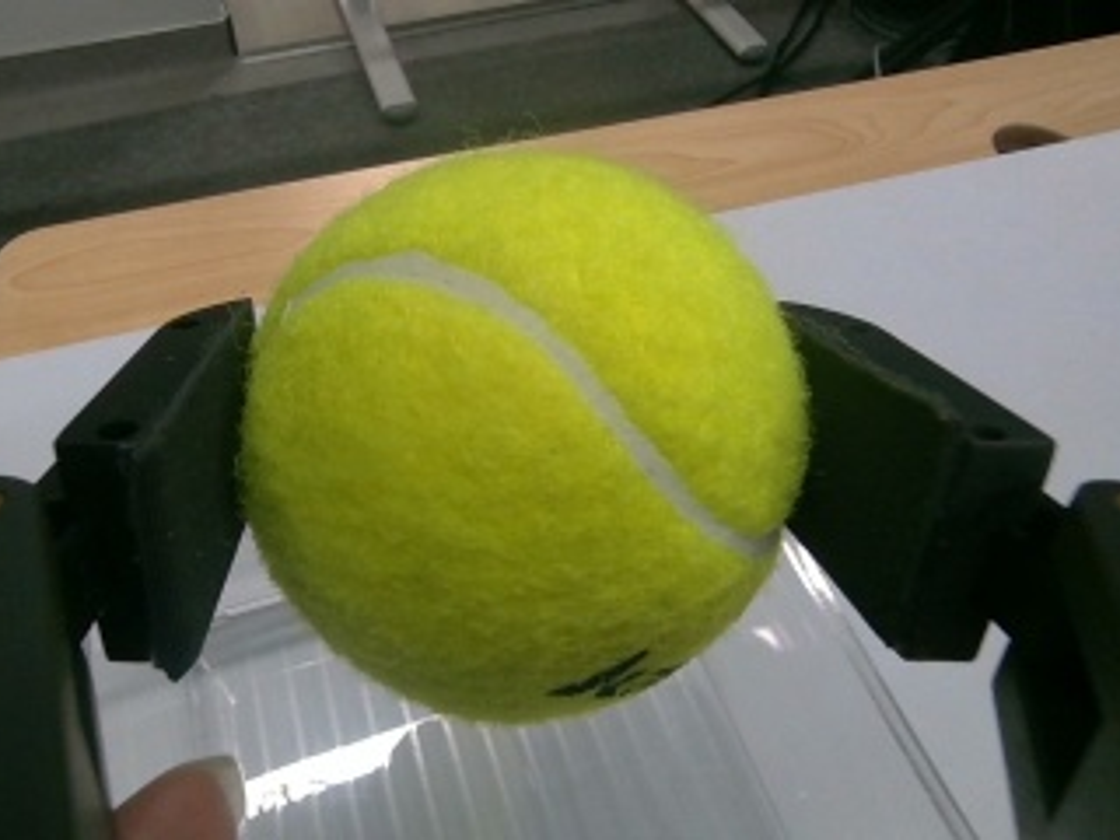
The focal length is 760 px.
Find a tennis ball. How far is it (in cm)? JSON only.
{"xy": [526, 428], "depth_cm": 7.5}
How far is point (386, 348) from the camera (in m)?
0.078
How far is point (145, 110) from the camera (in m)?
1.459
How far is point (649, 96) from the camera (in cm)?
157.5
